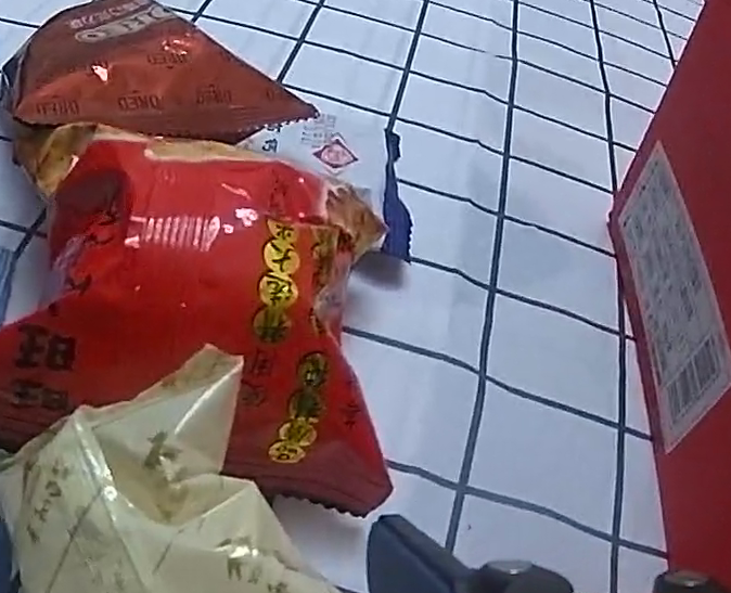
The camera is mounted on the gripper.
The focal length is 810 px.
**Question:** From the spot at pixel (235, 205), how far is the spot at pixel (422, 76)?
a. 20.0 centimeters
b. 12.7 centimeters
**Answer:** a

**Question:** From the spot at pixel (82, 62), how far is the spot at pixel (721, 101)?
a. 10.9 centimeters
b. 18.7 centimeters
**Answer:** b

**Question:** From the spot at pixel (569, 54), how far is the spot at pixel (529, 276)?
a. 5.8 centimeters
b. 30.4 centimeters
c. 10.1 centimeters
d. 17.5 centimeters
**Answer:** d

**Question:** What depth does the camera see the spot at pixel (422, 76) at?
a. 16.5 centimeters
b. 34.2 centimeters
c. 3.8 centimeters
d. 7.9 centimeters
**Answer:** b

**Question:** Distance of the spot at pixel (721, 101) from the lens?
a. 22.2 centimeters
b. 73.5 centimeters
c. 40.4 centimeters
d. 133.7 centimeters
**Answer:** a

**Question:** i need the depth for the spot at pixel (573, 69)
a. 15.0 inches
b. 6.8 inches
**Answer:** a

